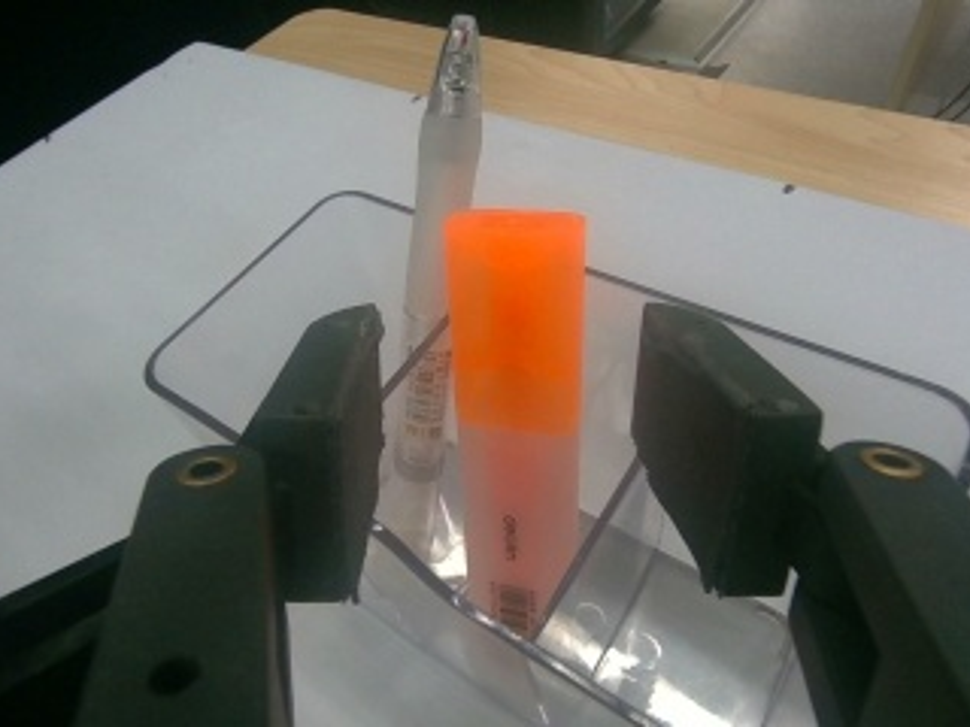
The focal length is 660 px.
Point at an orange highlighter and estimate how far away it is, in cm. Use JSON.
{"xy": [513, 249], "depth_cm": 11.0}
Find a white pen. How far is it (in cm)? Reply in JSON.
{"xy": [453, 113], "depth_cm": 11.6}
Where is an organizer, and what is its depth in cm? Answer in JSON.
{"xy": [650, 652], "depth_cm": 17.1}
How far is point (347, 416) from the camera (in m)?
0.08
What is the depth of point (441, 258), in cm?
12.8
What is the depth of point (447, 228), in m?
0.12
